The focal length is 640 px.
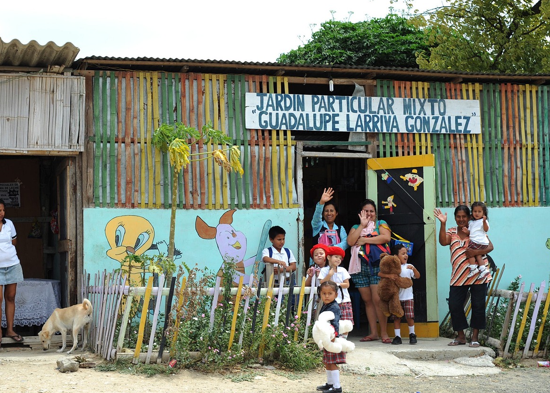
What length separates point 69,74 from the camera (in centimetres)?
800

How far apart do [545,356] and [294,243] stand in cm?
333

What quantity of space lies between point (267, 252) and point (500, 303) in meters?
3.68

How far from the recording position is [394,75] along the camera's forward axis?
9203 mm

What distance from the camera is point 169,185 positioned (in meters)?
8.29

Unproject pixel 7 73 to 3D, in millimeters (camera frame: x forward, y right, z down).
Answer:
(7748, -3235, -1490)

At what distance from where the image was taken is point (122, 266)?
6.88 metres

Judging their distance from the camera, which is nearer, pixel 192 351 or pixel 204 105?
pixel 192 351

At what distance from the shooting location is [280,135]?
8.75m

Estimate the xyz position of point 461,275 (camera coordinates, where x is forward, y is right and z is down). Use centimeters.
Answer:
(778, 224, 95)

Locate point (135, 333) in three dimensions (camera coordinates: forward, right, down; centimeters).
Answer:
(675, -147, 144)

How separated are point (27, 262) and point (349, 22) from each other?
17.4 meters

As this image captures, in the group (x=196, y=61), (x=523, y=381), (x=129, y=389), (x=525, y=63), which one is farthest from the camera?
(x=525, y=63)

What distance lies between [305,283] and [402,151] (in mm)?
2905

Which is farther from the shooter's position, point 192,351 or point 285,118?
point 285,118

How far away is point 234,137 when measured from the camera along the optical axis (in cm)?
859

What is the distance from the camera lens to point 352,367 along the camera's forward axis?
6879 millimetres

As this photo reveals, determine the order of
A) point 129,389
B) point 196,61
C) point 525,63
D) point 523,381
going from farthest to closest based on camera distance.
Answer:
point 525,63 → point 196,61 → point 523,381 → point 129,389

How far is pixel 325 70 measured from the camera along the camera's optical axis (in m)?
8.72

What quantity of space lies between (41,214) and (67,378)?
485 cm

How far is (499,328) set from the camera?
786 cm

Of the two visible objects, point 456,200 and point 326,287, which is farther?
point 456,200

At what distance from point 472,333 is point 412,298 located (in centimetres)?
82
